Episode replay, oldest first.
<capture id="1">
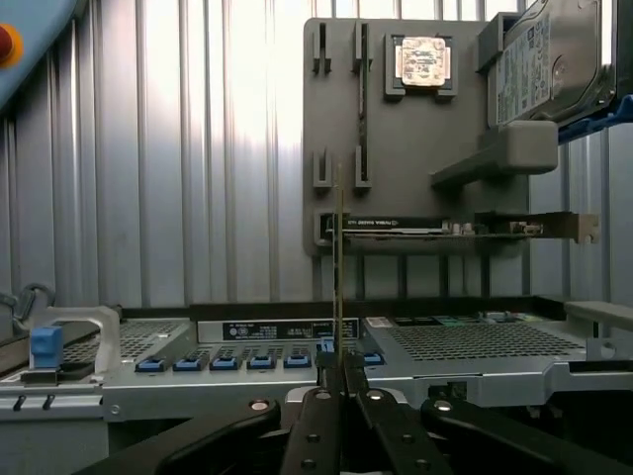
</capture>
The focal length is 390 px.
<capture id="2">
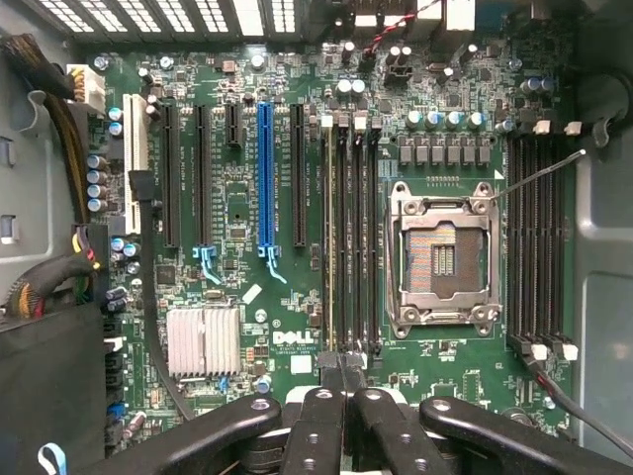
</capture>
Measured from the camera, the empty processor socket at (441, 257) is 10 inches away.
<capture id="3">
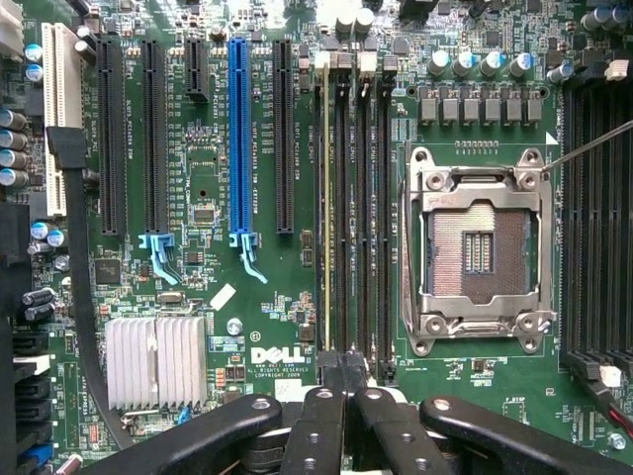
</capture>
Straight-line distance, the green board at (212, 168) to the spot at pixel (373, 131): 3 inches.
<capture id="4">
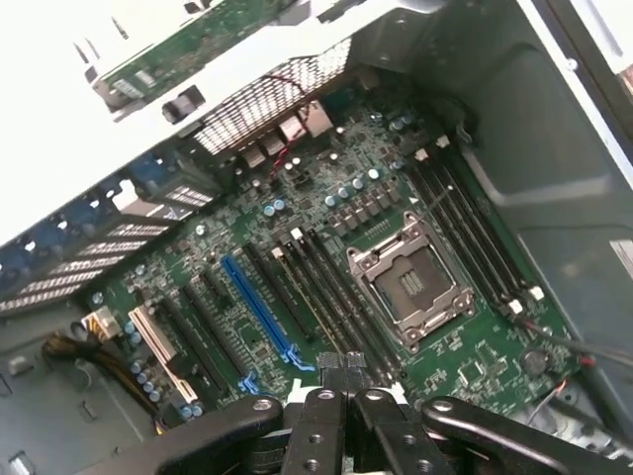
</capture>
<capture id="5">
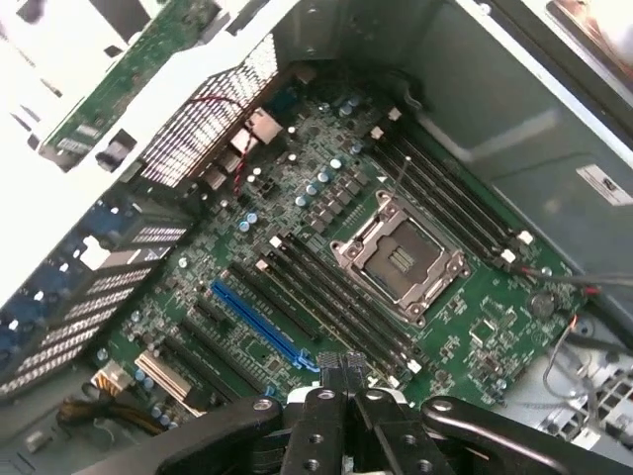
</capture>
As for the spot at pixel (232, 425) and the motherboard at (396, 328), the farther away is the motherboard at (396, 328).
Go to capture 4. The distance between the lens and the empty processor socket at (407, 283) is 13 inches.
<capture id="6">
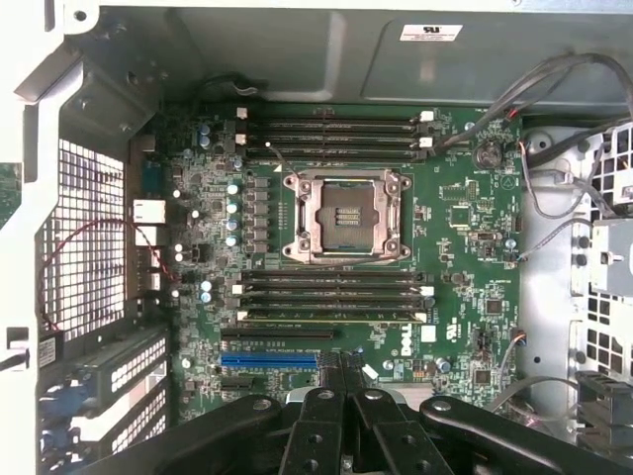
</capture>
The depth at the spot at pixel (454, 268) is 13 inches.
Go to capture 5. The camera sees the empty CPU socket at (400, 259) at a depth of 13 inches.
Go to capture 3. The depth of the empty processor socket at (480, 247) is 8 inches.
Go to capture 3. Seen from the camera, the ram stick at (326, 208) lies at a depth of 7 inches.
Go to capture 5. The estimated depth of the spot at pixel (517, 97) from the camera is 8 inches.
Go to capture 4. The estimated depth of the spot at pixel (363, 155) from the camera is 13 inches.
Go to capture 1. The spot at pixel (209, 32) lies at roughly 14 inches from the camera.
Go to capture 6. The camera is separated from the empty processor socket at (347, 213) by 12 inches.
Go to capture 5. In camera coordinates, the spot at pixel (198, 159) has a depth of 11 inches.
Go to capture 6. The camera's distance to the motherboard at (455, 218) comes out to 13 inches.
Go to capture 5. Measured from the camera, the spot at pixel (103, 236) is 8 inches away.
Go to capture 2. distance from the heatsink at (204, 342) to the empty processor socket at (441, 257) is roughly 6 inches
